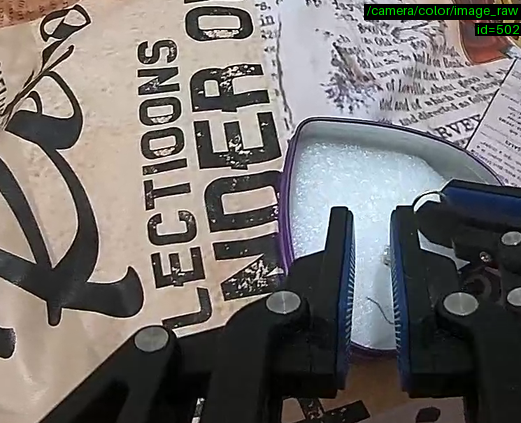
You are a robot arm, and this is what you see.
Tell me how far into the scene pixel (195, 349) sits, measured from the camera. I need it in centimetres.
8.3
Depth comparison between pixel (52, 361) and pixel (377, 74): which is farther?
pixel (377, 74)
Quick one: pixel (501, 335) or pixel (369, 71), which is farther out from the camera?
pixel (369, 71)
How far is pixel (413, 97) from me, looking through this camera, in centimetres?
23.4
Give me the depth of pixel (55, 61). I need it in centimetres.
22.2
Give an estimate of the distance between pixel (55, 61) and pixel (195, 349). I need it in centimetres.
20.7
